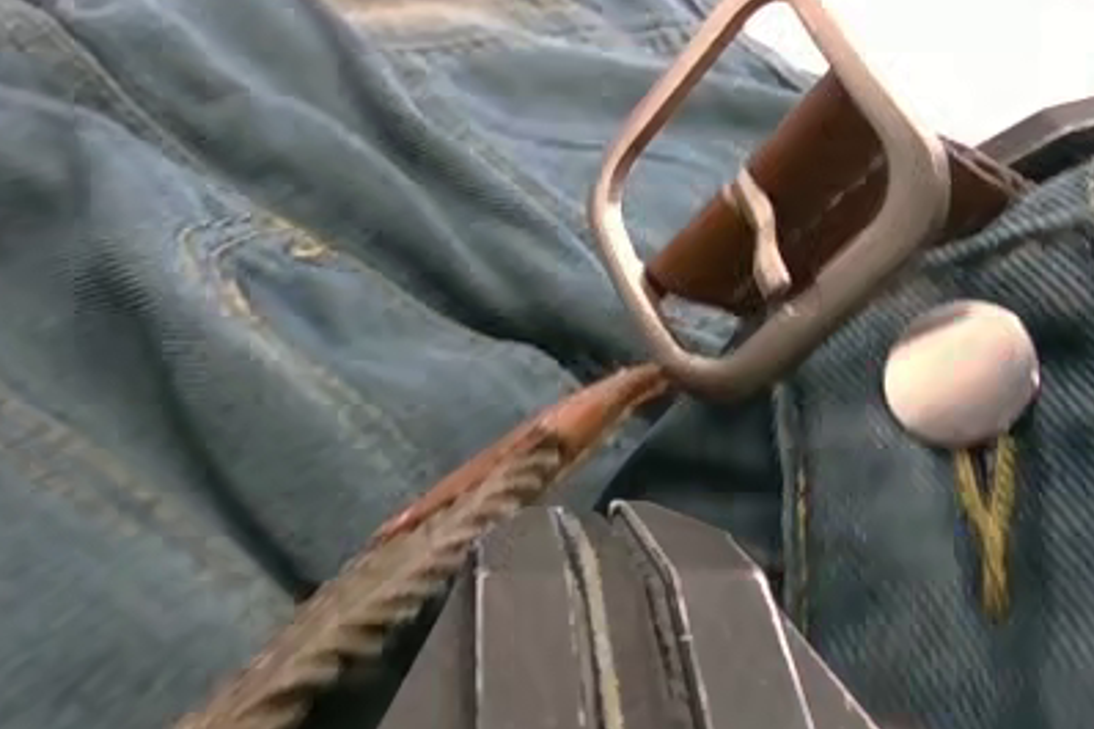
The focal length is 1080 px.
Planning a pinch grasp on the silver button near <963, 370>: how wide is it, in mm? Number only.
15
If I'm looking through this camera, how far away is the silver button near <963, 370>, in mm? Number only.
108
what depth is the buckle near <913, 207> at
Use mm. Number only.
100
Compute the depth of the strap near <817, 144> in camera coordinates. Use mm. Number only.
107
